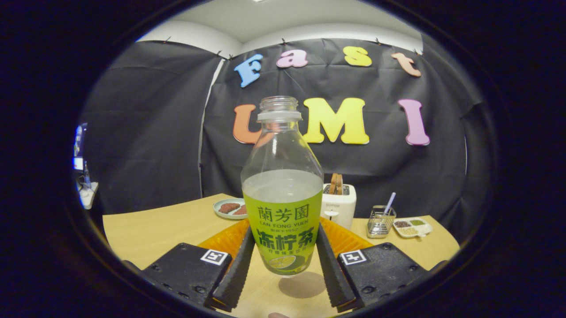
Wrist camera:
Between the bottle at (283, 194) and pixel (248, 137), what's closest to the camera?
Looking at the bottle at (283, 194) and pixel (248, 137), the camera sits closer to the bottle at (283, 194).
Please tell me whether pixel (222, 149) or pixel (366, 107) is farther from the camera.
Between pixel (222, 149) and pixel (366, 107), the more distant from the lens is pixel (222, 149).
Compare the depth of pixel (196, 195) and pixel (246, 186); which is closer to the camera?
Of pixel (246, 186) and pixel (196, 195), the one nearer the lens is pixel (246, 186).
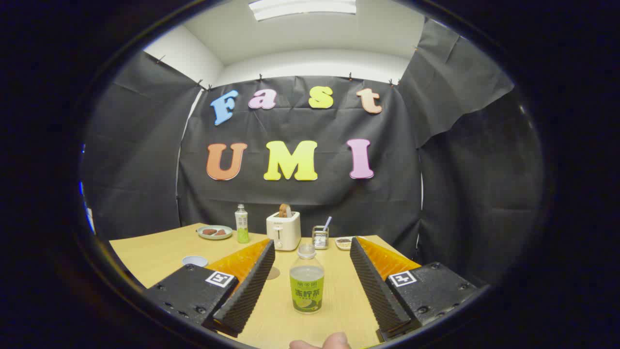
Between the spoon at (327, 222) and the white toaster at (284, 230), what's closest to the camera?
Looking at the spoon at (327, 222) and the white toaster at (284, 230), the camera sits closer to the white toaster.
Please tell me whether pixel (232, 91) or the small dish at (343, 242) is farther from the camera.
Between pixel (232, 91) and the small dish at (343, 242), the more distant from the lens is pixel (232, 91).
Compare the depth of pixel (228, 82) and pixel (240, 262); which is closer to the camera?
Of pixel (240, 262) and pixel (228, 82), the one nearer the lens is pixel (240, 262).
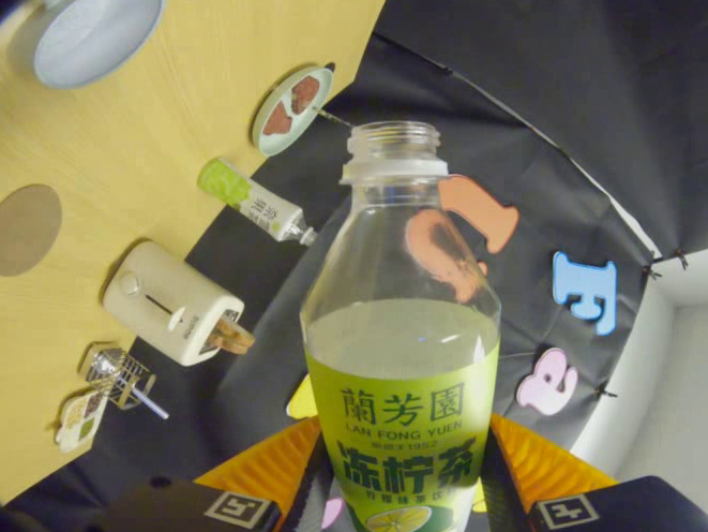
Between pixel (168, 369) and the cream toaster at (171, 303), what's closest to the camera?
Looking at pixel (168, 369) and the cream toaster at (171, 303), the camera sits closer to the cream toaster at (171, 303).
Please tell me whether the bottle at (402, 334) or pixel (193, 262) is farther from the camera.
Between the bottle at (402, 334) and pixel (193, 262), the more distant from the lens is pixel (193, 262).
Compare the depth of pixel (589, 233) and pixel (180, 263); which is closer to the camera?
Of pixel (180, 263) and pixel (589, 233), the one nearer the lens is pixel (180, 263).
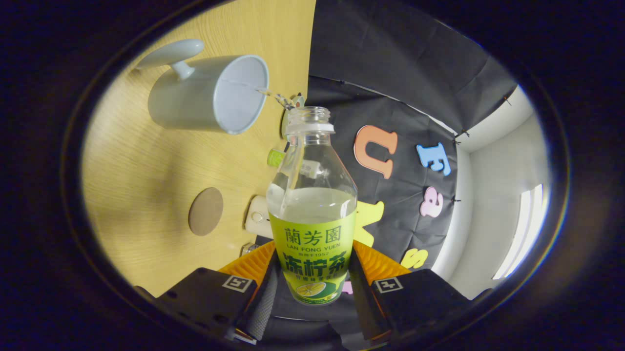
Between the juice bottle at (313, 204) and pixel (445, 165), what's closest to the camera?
Looking at the juice bottle at (313, 204) and pixel (445, 165), the camera sits closer to the juice bottle at (313, 204).
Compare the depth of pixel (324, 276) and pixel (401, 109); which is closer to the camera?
Of pixel (401, 109) and pixel (324, 276), the one nearer the lens is pixel (324, 276).
